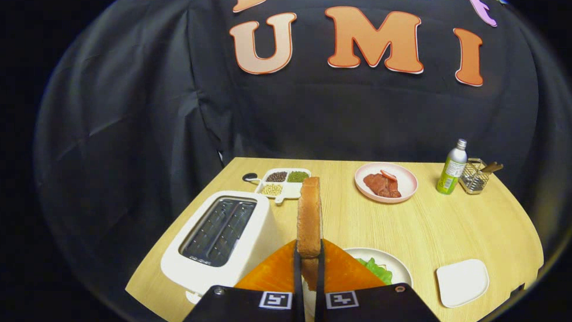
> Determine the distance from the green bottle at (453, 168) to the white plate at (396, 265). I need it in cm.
About 37.0 cm.
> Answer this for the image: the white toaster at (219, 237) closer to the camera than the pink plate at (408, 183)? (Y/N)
Y.
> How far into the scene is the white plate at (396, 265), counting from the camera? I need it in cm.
About 26.2 cm.
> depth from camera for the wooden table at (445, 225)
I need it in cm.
About 33.1 cm.
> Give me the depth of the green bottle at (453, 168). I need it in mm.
About 396 mm.
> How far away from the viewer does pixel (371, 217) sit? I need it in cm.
About 42.7 cm.
